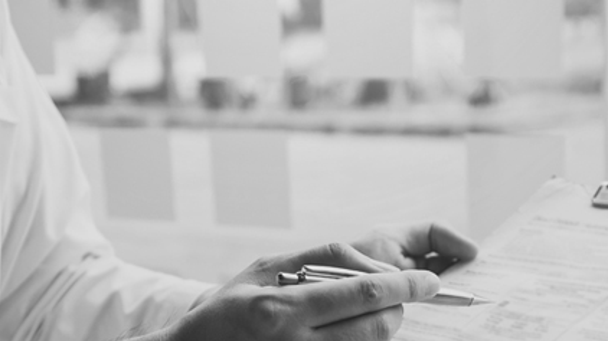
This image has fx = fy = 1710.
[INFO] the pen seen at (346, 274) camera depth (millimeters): 1044
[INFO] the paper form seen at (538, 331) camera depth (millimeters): 1075
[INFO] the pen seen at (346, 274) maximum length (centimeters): 13.0
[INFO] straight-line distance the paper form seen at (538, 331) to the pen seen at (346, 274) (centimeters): 12.8
